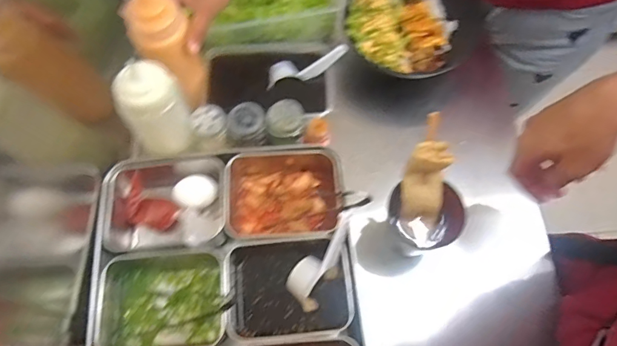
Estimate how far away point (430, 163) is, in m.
0.450
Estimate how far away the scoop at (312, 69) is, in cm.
58.8
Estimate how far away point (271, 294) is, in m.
0.473
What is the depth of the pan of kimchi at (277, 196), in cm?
54.0
